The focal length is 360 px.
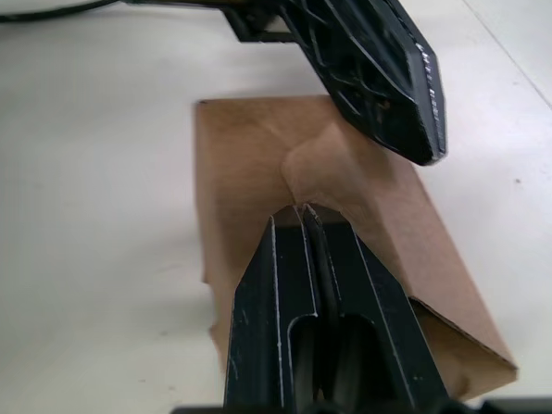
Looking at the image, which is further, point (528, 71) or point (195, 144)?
point (528, 71)

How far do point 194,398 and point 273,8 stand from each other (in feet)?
0.437

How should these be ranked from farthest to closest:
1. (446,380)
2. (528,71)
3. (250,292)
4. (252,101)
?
(528,71)
(252,101)
(446,380)
(250,292)

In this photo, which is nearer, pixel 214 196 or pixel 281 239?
pixel 281 239

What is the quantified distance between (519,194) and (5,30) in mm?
282

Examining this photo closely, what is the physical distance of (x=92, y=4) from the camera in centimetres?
19.9

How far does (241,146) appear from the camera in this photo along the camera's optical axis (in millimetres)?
115

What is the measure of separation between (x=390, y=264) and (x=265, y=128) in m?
0.058

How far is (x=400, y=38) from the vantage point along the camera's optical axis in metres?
0.099

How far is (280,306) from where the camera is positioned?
6.2 centimetres

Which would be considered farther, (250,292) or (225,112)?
(225,112)

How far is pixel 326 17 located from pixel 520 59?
0.226 m

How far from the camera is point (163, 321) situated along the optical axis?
0.422ft

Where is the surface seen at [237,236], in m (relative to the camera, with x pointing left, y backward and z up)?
(0.011, -0.103, -0.008)

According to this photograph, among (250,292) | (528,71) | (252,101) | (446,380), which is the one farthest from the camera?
(528,71)

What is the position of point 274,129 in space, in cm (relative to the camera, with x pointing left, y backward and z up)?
(0.1, -12.0, 2.6)

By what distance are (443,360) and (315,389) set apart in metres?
0.044

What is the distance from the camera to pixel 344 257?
0.234 feet

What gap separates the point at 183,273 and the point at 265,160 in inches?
2.24

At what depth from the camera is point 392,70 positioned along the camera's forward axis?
0.099 meters

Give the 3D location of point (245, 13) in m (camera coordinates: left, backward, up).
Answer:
(0.010, -0.122, 0.066)

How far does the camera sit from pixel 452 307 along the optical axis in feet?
0.300

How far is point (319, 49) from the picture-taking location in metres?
0.113
